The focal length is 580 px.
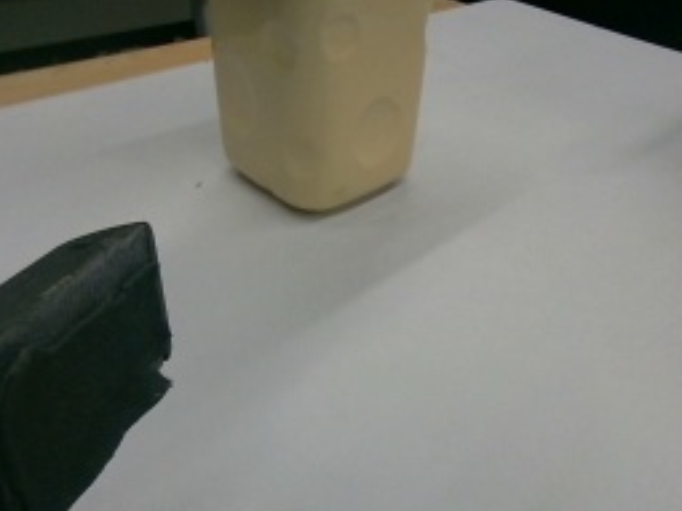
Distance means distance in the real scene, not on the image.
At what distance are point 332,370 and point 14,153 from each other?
22.9 centimetres

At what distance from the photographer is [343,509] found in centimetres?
17.3

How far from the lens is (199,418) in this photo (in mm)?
198

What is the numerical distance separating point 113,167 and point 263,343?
158 mm

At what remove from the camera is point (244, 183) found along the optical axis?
319 mm

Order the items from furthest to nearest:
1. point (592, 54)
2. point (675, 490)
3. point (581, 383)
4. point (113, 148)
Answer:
point (592, 54), point (113, 148), point (581, 383), point (675, 490)

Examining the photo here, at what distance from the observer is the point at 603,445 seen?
0.628 ft

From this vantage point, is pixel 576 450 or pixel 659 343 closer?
pixel 576 450

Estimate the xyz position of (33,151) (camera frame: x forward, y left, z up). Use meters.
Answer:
(0.337, 0.165, 0.056)

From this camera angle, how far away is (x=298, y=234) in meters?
0.28

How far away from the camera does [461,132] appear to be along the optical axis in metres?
0.38

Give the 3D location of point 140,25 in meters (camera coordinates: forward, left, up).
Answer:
(1.742, 0.564, 0.655)

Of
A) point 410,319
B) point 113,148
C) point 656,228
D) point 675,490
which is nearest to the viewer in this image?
point 675,490

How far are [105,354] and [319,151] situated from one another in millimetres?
202

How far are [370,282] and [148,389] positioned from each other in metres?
0.18

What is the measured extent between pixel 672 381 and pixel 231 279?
187mm

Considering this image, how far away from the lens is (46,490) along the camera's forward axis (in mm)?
66

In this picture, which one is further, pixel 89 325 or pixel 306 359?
pixel 306 359

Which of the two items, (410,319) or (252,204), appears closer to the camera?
(410,319)

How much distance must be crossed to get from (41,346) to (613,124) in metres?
0.42

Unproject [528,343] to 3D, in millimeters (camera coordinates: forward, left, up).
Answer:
(229, -76, -36)

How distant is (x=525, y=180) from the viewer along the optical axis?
0.34 meters

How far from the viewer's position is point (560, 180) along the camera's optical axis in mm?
337
